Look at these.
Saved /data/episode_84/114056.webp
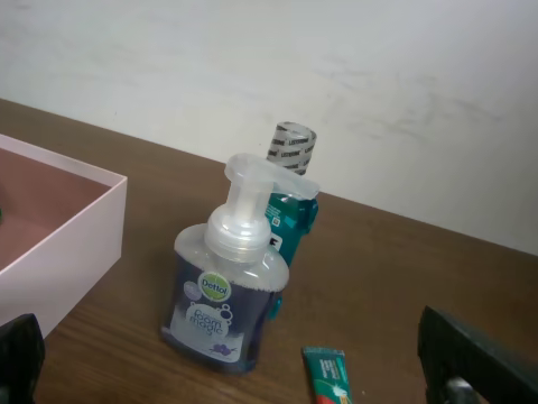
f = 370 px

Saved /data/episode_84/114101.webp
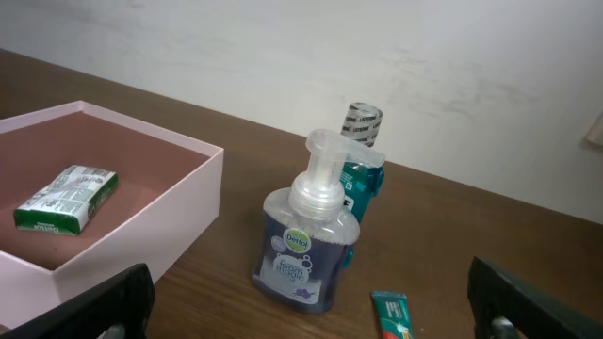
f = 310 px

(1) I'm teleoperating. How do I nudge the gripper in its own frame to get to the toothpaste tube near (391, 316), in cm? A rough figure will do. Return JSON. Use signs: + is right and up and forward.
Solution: {"right_cm": 8, "up_cm": -17, "forward_cm": 13}
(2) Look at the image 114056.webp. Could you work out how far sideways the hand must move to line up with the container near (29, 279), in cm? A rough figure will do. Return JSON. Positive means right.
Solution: {"right_cm": -12}
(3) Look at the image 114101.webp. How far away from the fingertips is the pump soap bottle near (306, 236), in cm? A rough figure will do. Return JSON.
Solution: {"answer_cm": 14}
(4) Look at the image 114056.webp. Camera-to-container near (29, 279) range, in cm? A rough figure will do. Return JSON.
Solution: {"answer_cm": 23}
